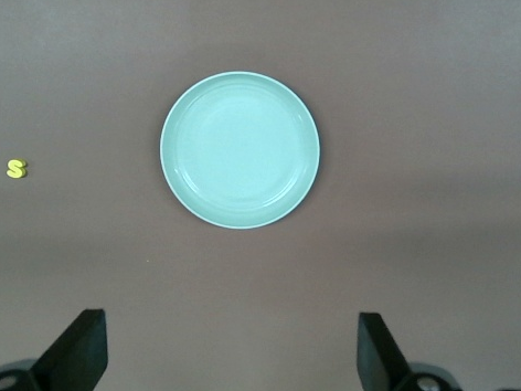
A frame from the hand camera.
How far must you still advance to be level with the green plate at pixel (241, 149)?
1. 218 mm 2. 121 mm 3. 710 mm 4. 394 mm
4
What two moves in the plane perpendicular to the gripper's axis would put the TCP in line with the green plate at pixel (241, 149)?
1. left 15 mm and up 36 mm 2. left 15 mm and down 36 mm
1
